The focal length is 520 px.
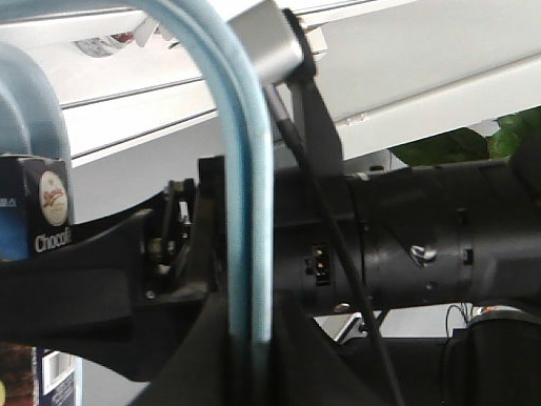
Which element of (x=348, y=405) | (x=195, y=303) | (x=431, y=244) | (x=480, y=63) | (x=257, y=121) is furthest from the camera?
(x=480, y=63)

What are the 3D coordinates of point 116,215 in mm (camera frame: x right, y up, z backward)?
(-67, -5, -223)

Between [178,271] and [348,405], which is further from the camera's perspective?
[178,271]

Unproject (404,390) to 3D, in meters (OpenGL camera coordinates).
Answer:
(0.080, -0.113, -0.319)

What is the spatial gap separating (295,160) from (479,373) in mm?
180

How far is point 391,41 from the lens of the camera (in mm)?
1176

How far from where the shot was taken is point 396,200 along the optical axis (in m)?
0.205

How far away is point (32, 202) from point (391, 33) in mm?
1074

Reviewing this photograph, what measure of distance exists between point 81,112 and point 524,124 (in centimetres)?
108.7

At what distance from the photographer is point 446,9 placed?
1096 millimetres

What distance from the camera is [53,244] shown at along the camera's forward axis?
240 millimetres

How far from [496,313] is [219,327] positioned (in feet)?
0.737

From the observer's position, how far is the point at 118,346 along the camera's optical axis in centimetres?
17.5

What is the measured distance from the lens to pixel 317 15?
0.615m

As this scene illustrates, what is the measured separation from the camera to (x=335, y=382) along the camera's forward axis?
0.081 meters

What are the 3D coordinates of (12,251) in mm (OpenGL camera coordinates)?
(-114, -22, -228)

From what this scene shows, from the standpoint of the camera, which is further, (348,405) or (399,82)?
(399,82)

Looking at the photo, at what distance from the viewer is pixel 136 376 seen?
0.586 ft

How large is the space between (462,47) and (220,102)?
44.98 inches

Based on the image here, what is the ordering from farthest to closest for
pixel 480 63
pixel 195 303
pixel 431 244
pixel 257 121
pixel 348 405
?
pixel 480 63 → pixel 431 244 → pixel 195 303 → pixel 257 121 → pixel 348 405

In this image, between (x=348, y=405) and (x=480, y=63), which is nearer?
(x=348, y=405)

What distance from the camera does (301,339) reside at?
93mm

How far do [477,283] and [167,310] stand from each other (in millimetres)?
115
